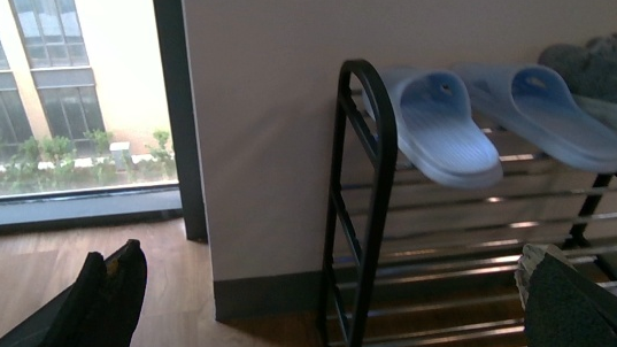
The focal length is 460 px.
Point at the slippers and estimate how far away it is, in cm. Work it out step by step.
Location: (525, 117)
Opposite edges: (525, 140), (562, 78)
Apparent size = √((562 − 525)² + (140 − 78)²) = 72 px
True size ≈ 8.2 cm
Depth = focal length × true size ÷ apparent size = 460 × 8.2 ÷ 72 = 52.4 cm
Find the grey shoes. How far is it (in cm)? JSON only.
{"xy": [609, 75], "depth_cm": 51.5}
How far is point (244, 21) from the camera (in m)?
0.55
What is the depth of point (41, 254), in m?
1.03
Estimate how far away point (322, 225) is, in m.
0.75
